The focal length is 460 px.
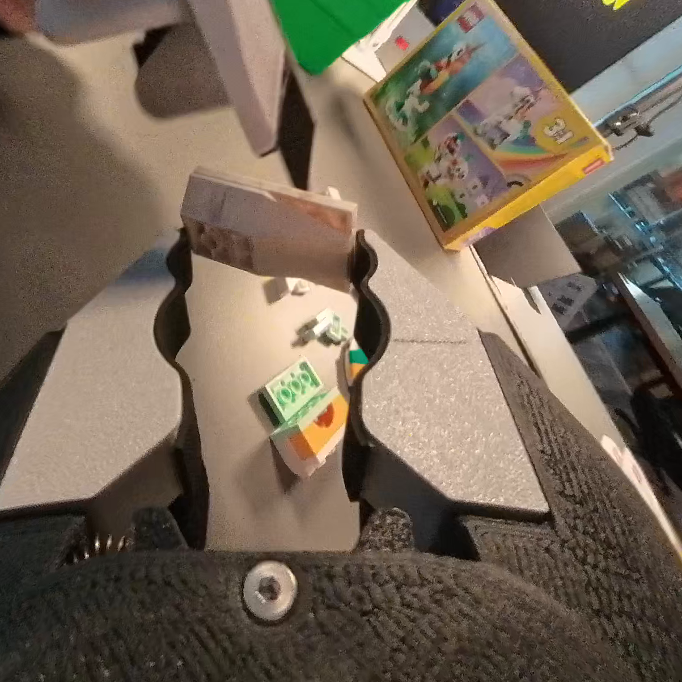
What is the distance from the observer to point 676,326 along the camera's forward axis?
5.59 meters

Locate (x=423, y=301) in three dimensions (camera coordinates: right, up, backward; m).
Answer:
(0.017, 0.010, -0.104)

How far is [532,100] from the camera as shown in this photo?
1.234 feet

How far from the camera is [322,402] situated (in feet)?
0.62

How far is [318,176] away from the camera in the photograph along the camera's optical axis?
31.2cm

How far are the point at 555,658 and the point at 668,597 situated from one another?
0.02 m

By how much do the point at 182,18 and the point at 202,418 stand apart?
0.12 m

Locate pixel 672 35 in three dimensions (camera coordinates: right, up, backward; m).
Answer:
(2.675, 2.548, -3.854)

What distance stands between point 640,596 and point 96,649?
61 millimetres

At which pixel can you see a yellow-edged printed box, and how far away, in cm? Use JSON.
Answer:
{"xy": [478, 117], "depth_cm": 40.1}

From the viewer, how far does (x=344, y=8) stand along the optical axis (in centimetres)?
33.7

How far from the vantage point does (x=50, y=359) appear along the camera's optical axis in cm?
8.1

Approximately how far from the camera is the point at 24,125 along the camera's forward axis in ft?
0.48

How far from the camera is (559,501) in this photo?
0.07m

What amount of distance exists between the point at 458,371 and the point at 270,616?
0.05 meters
